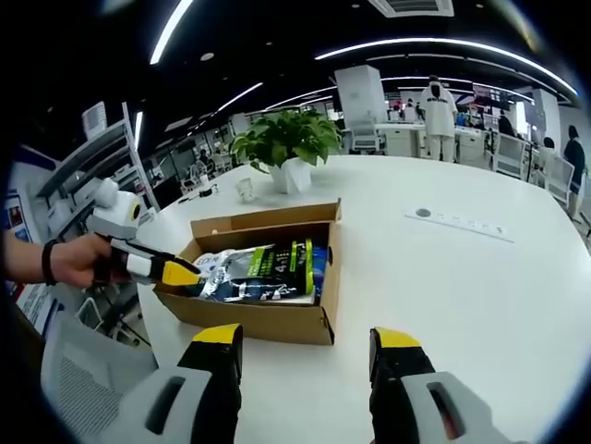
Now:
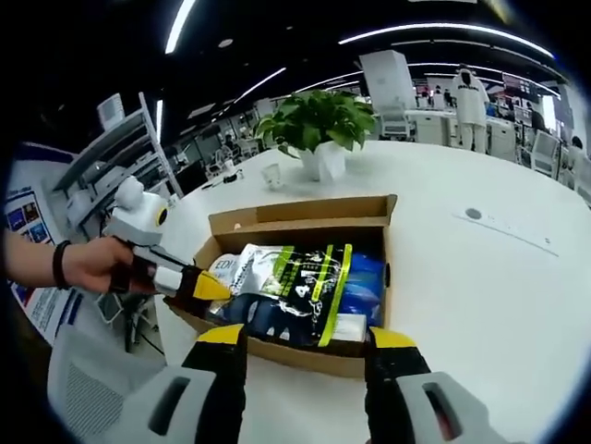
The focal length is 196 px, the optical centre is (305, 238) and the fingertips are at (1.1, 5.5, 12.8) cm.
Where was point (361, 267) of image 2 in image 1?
[315, 255]
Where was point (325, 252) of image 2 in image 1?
[291, 248]
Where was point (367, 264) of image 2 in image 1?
[319, 252]
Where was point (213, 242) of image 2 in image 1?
[195, 244]
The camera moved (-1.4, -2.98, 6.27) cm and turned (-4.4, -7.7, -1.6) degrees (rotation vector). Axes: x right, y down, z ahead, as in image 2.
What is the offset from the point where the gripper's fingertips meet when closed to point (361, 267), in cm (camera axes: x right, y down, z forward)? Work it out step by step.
Same point in image 1: (315, 255)
Lens distortion: too large to triangulate
Depth by eye ≈ 21.3 cm
Right of the camera ≈ 6.3 cm
Down from the camera ≈ 3.3 cm
From the fingertips = (right, down, depth) - fingertips = (6.3, 3.3, 21.3) - (1.1, 5.5, 12.8) = (5.2, -2.2, 8.5) cm
Between the fingers? no
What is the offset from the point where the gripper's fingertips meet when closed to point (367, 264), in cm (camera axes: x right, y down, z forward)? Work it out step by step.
Same point in image 1: (319, 252)
Lens distortion: small
Corrected for the turn = (319, 252) rotated by (4.4, 7.7, 1.6) degrees = (346, 238)
Parallax in y = 238 - 264 = -26 px
Pixels from centre = 238 - 238 = 0 px
Depth = (focal length × move down - pixels from centre × move ahead) / parallax = (196 × (-2.98) - 0 × 6.27) / (-26) = (-584.08 - 0) / (-26) = -584.08 / (-26) = 22.5 cm
Right of the camera ≈ 7.4 cm
Down from the camera ≈ 3.0 cm
From the fingertips = (right, down, depth) - fingertips = (7.4, 3.0, 22.5) - (1.1, 5.5, 12.8) = (6.3, -2.5, 9.7) cm
Between the fingers? no
